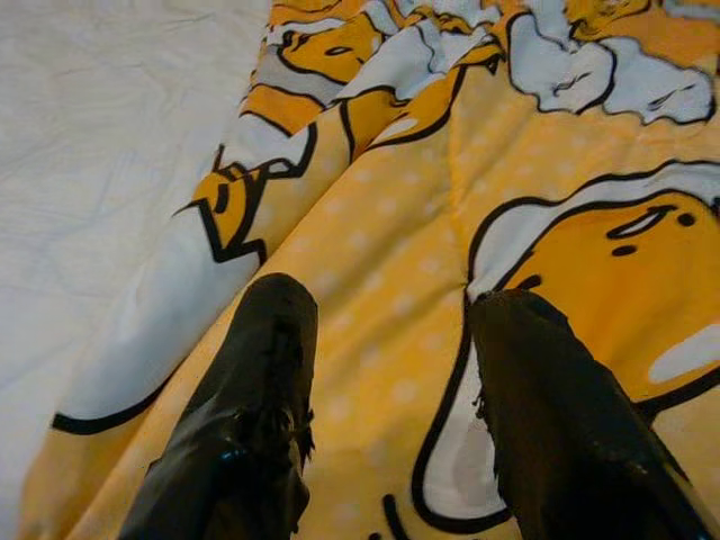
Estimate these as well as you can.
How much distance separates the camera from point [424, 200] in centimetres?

It's roughly 27.8 cm from the lens.

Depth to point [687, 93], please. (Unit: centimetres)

36.4 cm, roughly.

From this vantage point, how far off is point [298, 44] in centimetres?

46.5 cm or so.

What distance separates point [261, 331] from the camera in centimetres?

About 7.5 cm.

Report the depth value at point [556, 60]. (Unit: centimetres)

It's 40.8 cm away.

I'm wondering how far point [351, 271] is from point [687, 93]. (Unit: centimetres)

roughly 32.2 cm

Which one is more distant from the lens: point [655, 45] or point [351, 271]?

Point [655, 45] is deeper.

